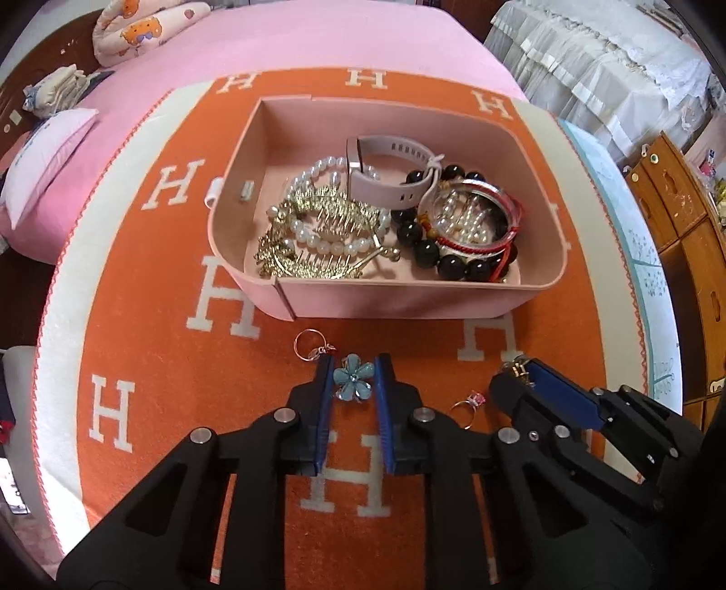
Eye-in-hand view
> From where this photo was taken, how far away is the point at (290,129)? Tell me briefly.
That's 0.164 metres.
> Need depth of the point at (521,175) from the camera. Tell me briefly.
0.150 metres.
> Distance from camera to the point at (169,164) minus distance to the point at (340,223): what is it? Tell me briefly.
Roughly 0.028 metres.
> Need to know if the point at (399,176) is further from the camera than the point at (206,89).
nope
> Find the distance between the point at (507,379) and the camera. Tell me briefly.
Its depth is about 0.113 metres.
